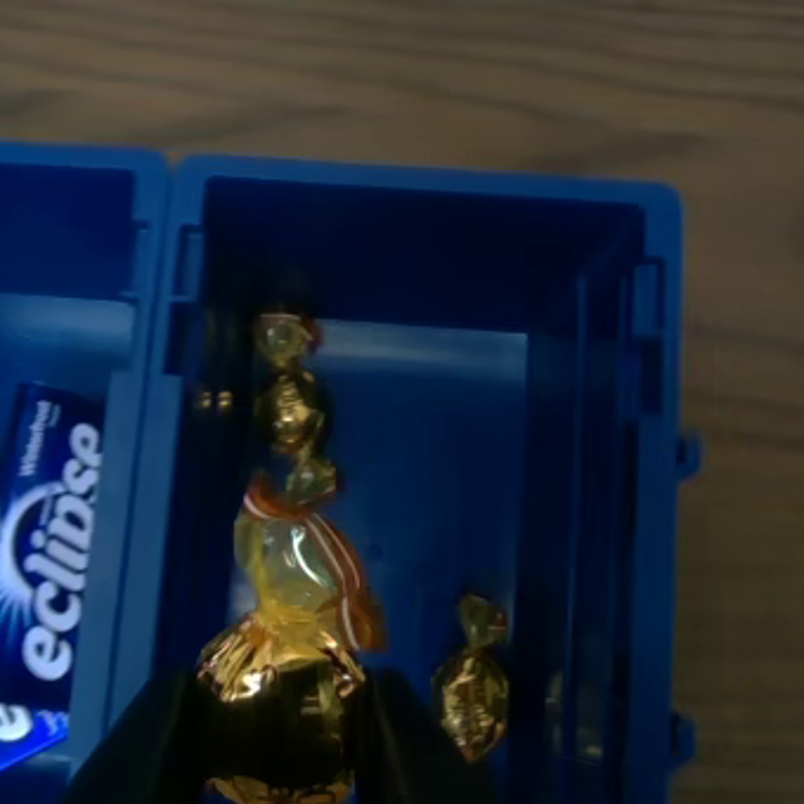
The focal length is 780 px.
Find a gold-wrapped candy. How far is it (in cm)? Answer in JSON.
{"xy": [469, 677], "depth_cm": 19.9}
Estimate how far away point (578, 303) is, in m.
0.182
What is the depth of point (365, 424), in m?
0.224
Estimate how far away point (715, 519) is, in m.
0.220
